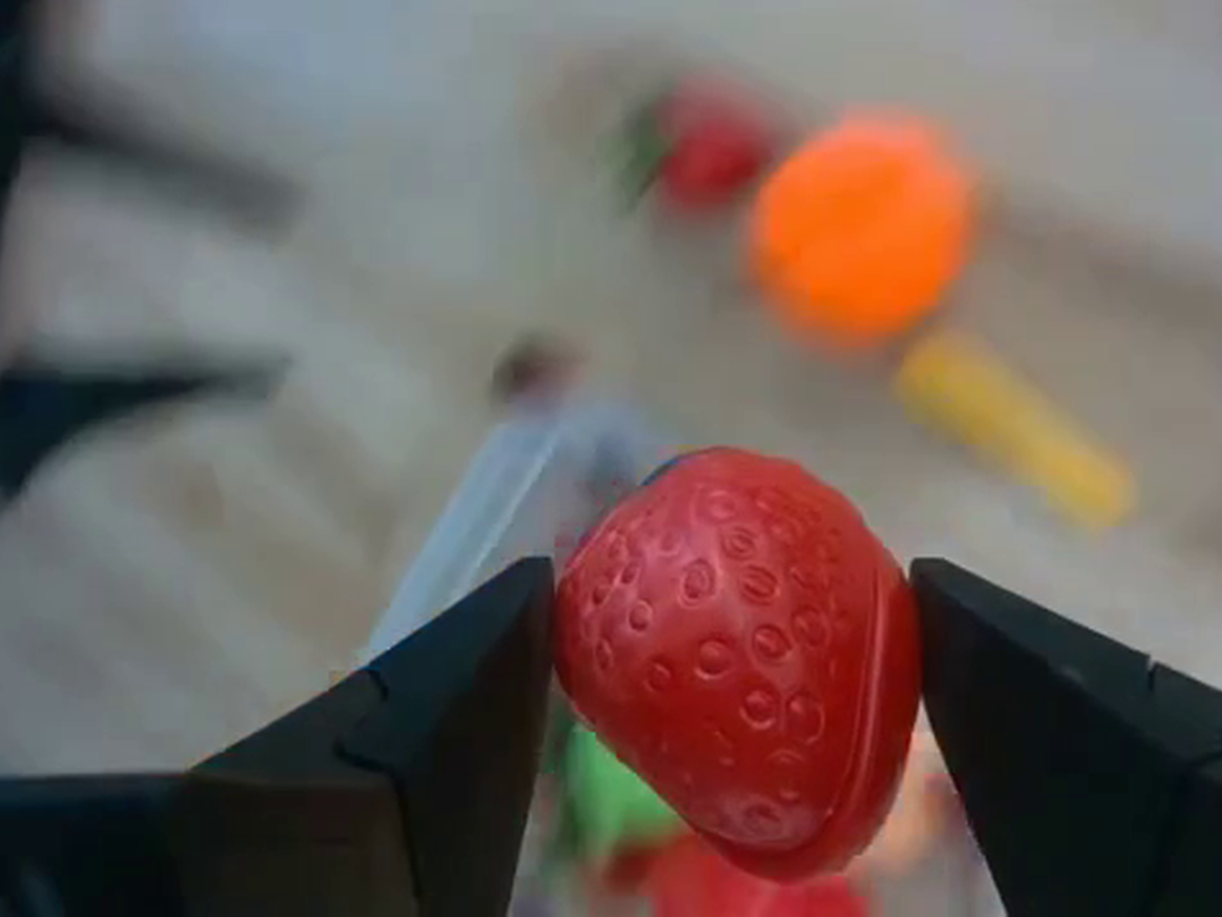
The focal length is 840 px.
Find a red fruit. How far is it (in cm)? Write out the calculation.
Pixel: (738, 617)
Edges: (614, 509), (894, 789)
Size in the image = sqrt((894 - 614)^2 + (789 - 509)^2) = 396 px
Actual size ≈ 4.3 cm
Distance = focal length * actual size / size in the image = 840 * 4.3 / 396 = 9.1 cm
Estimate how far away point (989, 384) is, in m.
0.217
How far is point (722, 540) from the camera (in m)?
0.089
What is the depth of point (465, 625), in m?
0.083
